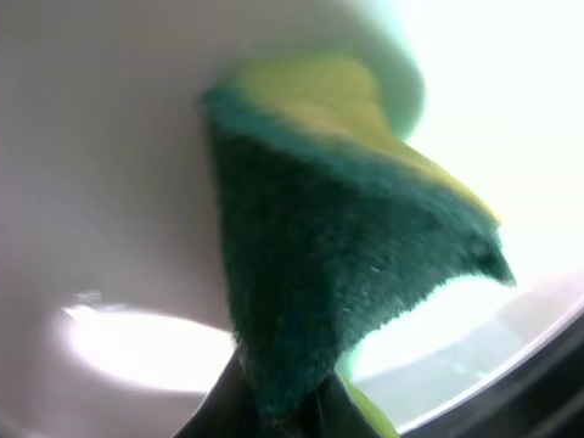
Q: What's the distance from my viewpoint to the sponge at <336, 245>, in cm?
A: 9.0 cm
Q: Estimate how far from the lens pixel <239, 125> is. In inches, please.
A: 3.3 in
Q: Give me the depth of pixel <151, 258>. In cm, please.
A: 9.7 cm
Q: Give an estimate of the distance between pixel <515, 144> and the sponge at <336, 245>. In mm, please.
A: 72 mm
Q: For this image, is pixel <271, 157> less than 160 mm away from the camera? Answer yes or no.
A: Yes
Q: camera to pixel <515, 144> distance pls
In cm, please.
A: 12.2 cm
